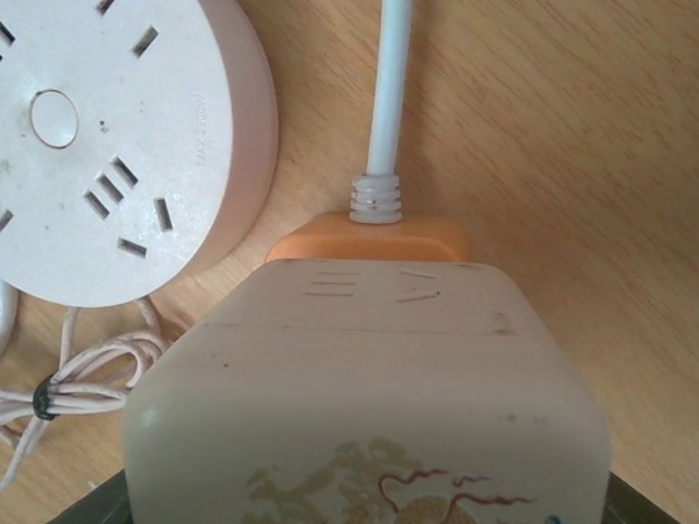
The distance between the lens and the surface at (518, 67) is 129 millimeters.
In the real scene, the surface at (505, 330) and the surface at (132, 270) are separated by 102 millimeters, point to point.
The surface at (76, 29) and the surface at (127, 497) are 110 millimeters apart.
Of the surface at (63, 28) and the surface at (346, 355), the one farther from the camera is the surface at (63, 28).
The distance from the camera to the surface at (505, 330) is 74 millimeters.
